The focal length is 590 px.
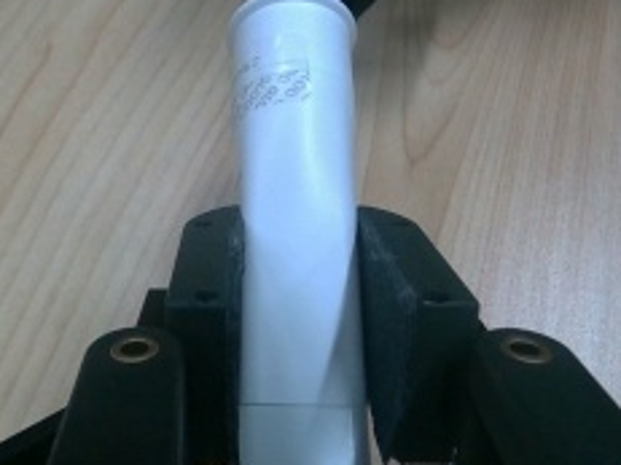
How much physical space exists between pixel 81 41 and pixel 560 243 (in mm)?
163

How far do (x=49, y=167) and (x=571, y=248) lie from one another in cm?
14.7

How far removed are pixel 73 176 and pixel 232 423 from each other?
112 millimetres

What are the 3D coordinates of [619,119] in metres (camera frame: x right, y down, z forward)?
(0.087, -0.032, 0.177)

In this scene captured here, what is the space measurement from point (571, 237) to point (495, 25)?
78 mm

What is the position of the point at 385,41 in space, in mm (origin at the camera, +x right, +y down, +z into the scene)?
(24, -62, 193)

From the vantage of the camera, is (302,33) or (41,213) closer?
(302,33)

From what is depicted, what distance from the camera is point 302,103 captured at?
0.106 meters

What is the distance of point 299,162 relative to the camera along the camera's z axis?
0.331 ft

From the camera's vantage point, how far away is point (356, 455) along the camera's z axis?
0.289 feet

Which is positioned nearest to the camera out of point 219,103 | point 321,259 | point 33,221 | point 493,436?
point 493,436

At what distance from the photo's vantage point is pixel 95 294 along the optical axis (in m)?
0.149

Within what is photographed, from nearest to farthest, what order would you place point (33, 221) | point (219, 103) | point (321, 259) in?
point (321, 259), point (33, 221), point (219, 103)

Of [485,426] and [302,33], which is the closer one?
[485,426]

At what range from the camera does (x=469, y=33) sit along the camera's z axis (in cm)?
19.4

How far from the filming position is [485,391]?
0.232 feet

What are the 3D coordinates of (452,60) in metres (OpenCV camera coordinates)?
(0.044, -0.054, 0.189)

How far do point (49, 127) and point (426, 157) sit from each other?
0.378 ft

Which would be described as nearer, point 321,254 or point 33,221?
point 321,254

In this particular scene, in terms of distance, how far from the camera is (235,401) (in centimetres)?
8.5

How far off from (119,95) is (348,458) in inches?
5.51

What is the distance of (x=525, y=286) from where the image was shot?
5.96 inches

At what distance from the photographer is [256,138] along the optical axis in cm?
10.6
